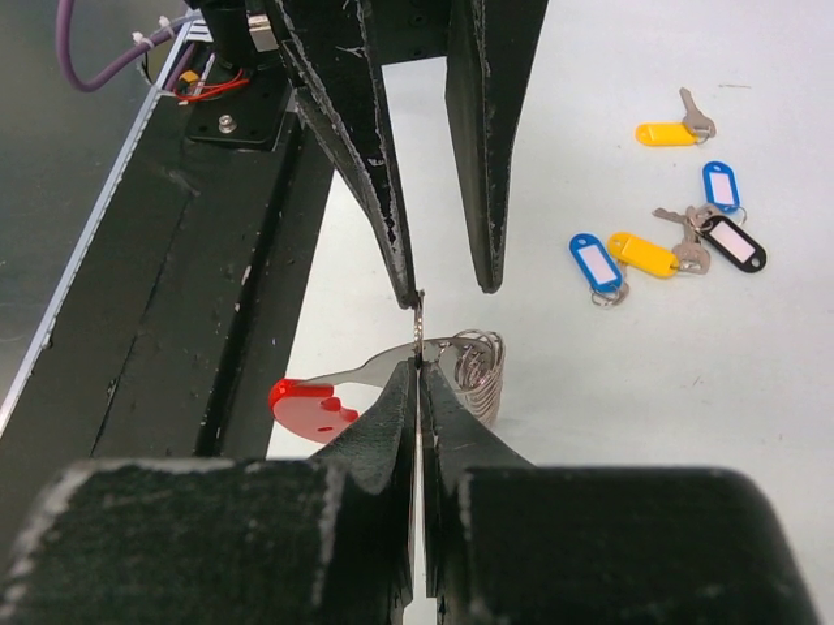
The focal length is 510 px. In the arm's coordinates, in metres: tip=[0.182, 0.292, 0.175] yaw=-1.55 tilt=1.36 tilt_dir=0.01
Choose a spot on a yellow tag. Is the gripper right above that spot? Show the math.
Yellow tag: at (661, 133)
Where the gripper would land: (418, 471)
Gap right in the image ≈ 0.187 m
Gap up in the image ≈ 0.248 m
Image right, in the arm's axes = (cos(yaw), sin(yaw)) = (cos(-1.55), sin(-1.55)) = (0.021, -1.000)
Image up, in the arm's axes = (-sin(yaw), cos(yaw)) = (1.000, 0.021)
Move = gap right × image right + gap up × image up = 0.187 × (0.021, -1.000) + 0.248 × (1.000, 0.021) = (0.252, -0.182) m
Target = tip + move = (0.182, 0.292) + (0.252, -0.182) = (0.434, 0.110) m
Distance to move = √(0.252² + (-0.182)²) = 0.311 m
Lined up (within 0.02 m)? 0.311 ≥ 0.02, so no
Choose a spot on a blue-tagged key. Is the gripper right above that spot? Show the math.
Blue-tagged key: at (719, 179)
Where the gripper would land: (418, 471)
Gap right in the image ≈ 0.222 m
Gap up in the image ≈ 0.204 m
Image right, in the arm's axes = (cos(yaw), sin(yaw)) = (cos(-1.55), sin(-1.55)) = (0.021, -1.000)
Image up, in the arm's axes = (-sin(yaw), cos(yaw)) = (1.000, 0.021)
Move = gap right × image right + gap up × image up = 0.222 × (0.021, -1.000) + 0.204 × (1.000, 0.021) = (0.209, -0.218) m
Target = tip + move = (0.182, 0.292) + (0.209, -0.218) = (0.391, 0.074) m
Distance to move = √(0.209² + (-0.218)²) = 0.302 m
Lined up (within 0.02 m)? 0.302 ≥ 0.02, so no
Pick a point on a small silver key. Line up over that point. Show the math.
Small silver key: at (699, 124)
Where the gripper would land: (418, 471)
Gap right in the image ≈ 0.218 m
Gap up in the image ≈ 0.258 m
Image right, in the arm's axes = (cos(yaw), sin(yaw)) = (cos(-1.55), sin(-1.55)) = (0.021, -1.000)
Image up, in the arm's axes = (-sin(yaw), cos(yaw)) = (1.000, 0.021)
Move = gap right × image right + gap up × image up = 0.218 × (0.021, -1.000) + 0.258 × (1.000, 0.021) = (0.263, -0.213) m
Target = tip + move = (0.182, 0.292) + (0.263, -0.213) = (0.445, 0.079) m
Distance to move = √(0.263² + (-0.213)²) = 0.338 m
Already lined up (within 0.02 m)? 0.338 ≥ 0.02, so no
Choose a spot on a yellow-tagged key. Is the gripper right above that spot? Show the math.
Yellow-tagged key: at (627, 248)
Where the gripper would land: (418, 471)
Gap right in the image ≈ 0.143 m
Gap up in the image ≈ 0.146 m
Image right, in the arm's axes = (cos(yaw), sin(yaw)) = (cos(-1.55), sin(-1.55)) = (0.021, -1.000)
Image up, in the arm's axes = (-sin(yaw), cos(yaw)) = (1.000, 0.021)
Move = gap right × image right + gap up × image up = 0.143 × (0.021, -1.000) + 0.146 × (1.000, 0.021) = (0.149, -0.140) m
Target = tip + move = (0.182, 0.292) + (0.149, -0.140) = (0.331, 0.152) m
Distance to move = √(0.149² + (-0.140)²) = 0.204 m
Lined up (within 0.02 m)? 0.204 ≥ 0.02, so no
